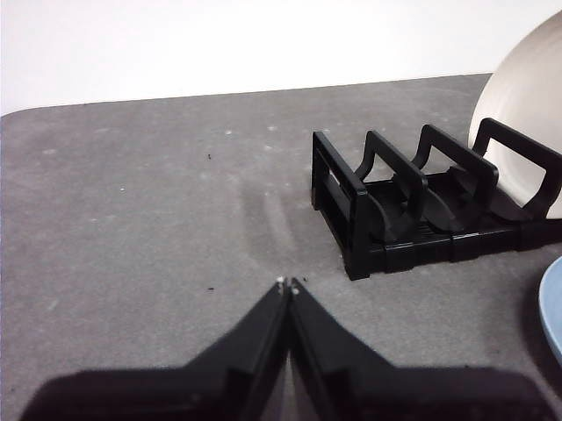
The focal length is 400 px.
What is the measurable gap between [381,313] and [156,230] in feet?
0.700

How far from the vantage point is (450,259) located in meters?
0.321

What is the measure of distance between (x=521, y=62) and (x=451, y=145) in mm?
145

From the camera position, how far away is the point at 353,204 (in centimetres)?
28.0

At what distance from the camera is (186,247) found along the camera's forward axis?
344mm

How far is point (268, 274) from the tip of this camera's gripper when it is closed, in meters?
0.184

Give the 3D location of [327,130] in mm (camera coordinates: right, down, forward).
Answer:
(58, -118, 580)

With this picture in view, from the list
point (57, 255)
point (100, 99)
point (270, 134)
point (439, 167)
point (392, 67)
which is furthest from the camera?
point (392, 67)

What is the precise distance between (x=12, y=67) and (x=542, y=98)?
2.511 ft

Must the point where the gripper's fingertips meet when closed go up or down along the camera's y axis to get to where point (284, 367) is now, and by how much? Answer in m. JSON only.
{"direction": "down", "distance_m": 0.020}

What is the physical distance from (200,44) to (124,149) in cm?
27.7

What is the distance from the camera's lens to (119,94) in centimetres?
71.6

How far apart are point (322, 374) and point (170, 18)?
720 millimetres

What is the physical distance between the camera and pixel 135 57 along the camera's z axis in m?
0.690

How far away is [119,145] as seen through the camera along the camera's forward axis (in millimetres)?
542

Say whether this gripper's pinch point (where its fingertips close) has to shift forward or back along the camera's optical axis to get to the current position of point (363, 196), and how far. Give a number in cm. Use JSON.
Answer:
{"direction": "forward", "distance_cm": 13.8}

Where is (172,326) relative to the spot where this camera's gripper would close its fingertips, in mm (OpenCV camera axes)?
(-78, 52, 138)

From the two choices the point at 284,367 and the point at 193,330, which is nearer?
the point at 284,367

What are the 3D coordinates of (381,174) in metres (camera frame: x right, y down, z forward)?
(0.108, -0.042, 0.458)

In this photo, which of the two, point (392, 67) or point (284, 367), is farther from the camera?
point (392, 67)

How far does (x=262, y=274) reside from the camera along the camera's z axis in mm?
315

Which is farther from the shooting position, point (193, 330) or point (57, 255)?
point (57, 255)

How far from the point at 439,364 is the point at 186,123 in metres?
0.496

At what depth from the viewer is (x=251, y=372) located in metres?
0.074

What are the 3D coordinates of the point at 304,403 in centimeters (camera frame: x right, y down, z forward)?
(0.4, 4.6, 9.6)

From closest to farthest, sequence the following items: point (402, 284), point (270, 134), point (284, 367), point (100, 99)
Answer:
point (284, 367) < point (402, 284) < point (270, 134) < point (100, 99)

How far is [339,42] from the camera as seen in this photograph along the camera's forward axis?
2.437ft
